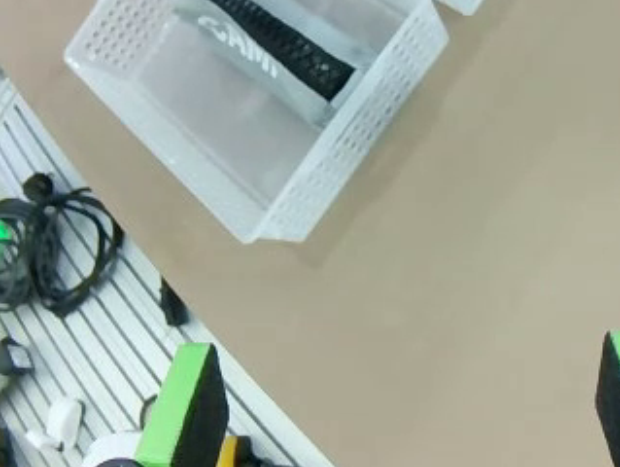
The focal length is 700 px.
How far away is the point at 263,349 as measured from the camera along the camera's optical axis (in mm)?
538

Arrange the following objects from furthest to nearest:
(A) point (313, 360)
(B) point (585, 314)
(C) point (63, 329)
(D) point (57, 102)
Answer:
(C) point (63, 329)
(D) point (57, 102)
(A) point (313, 360)
(B) point (585, 314)

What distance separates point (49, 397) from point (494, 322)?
0.608 metres

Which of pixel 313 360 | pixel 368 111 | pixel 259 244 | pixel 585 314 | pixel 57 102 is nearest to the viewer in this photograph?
pixel 585 314

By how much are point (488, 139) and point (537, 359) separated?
0.155 metres

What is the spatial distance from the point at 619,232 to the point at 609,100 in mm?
91

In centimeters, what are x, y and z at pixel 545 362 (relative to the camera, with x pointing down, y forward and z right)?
(8.6, 43.4, 14.9)

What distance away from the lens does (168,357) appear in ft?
2.482

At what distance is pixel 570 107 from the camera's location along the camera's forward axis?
452 millimetres

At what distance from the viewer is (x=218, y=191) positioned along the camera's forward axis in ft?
1.734

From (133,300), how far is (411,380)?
42.0cm

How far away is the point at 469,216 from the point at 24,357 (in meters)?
0.625

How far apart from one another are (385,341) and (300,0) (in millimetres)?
295

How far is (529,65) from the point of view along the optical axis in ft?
1.550

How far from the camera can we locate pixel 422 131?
0.504 m

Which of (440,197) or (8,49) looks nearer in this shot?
(440,197)

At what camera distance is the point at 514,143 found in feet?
1.540

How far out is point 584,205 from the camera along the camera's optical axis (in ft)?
1.439

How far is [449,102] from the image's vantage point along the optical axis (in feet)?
1.633

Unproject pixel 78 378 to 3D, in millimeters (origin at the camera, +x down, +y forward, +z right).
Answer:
(177, 817, -281)

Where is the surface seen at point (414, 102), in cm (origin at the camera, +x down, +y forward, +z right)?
(-9.6, 51.2, 7.7)

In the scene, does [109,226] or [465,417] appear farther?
[109,226]

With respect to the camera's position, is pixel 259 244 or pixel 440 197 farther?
pixel 259 244
